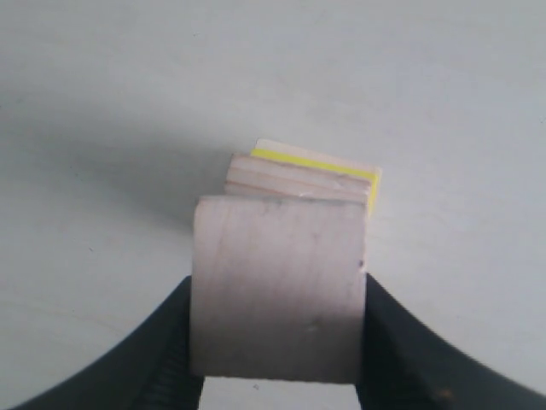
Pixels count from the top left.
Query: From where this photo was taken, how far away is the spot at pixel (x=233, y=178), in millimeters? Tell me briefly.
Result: The range from the camera to the spot at pixel (x=233, y=178) is 148 mm.
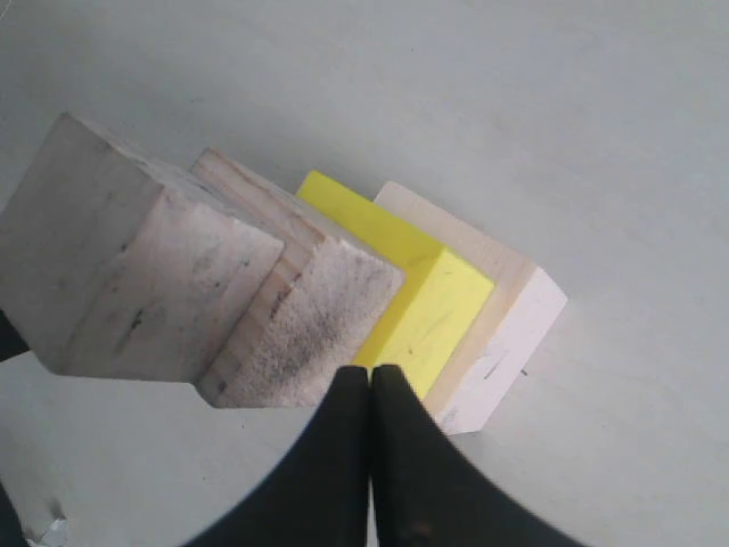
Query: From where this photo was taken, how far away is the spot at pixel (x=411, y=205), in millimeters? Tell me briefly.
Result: The range from the camera to the spot at pixel (x=411, y=205) is 247 mm.
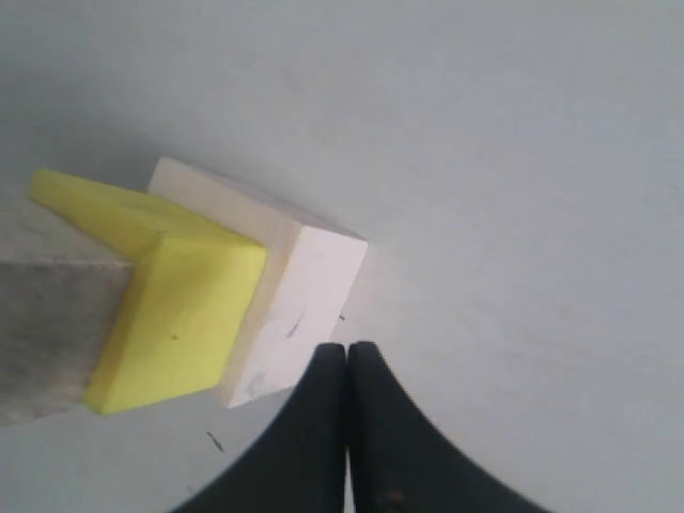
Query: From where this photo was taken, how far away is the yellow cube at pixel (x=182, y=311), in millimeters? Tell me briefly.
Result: The range from the camera to the yellow cube at pixel (x=182, y=311) is 175 mm.
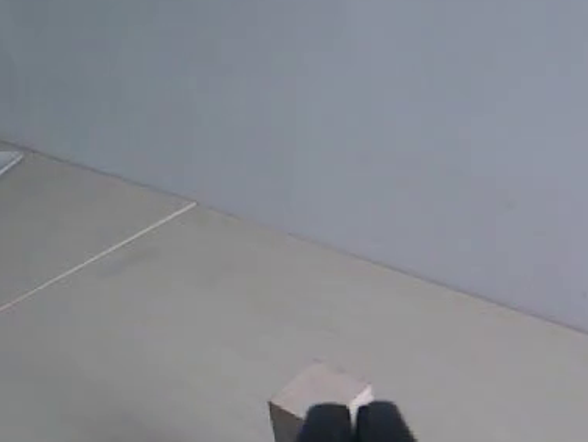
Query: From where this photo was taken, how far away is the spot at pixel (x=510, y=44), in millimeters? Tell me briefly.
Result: The range from the camera to the spot at pixel (x=510, y=44) is 638 mm.
